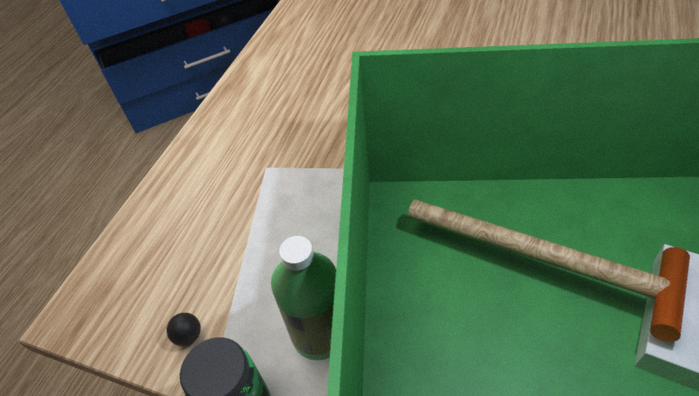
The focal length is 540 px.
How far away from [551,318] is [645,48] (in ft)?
1.03

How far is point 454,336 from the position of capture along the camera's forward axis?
0.61 m

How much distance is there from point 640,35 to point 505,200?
45.9cm

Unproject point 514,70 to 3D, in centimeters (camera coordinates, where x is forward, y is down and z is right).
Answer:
(60.5, -14.4, 18.7)

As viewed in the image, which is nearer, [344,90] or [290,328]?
[290,328]

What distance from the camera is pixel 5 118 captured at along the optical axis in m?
2.11

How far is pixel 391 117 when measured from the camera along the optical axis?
669mm

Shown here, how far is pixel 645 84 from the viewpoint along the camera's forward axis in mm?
612

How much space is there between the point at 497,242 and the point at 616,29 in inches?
22.26

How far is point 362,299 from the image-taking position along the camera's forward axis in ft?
1.95

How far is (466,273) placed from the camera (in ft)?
2.17

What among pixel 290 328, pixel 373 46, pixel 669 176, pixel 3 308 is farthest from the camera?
pixel 3 308

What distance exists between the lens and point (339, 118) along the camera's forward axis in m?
0.86

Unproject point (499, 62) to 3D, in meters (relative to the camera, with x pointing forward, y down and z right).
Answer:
(0.598, -0.151, 0.167)

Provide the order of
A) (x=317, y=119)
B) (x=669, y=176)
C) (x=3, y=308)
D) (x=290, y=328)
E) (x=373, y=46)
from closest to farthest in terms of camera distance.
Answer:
(x=290, y=328) < (x=669, y=176) < (x=317, y=119) < (x=373, y=46) < (x=3, y=308)

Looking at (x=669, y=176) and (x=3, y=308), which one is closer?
(x=669, y=176)

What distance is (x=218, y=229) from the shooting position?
2.428ft

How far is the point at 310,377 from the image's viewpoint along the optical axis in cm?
59.8

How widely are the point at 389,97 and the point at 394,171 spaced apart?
13.3 cm

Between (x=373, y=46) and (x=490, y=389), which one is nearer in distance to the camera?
(x=490, y=389)

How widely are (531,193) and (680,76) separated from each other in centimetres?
22.2

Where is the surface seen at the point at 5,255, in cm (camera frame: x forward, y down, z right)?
(167.7, 17.9, -107.8)

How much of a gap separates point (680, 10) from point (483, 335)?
759 mm
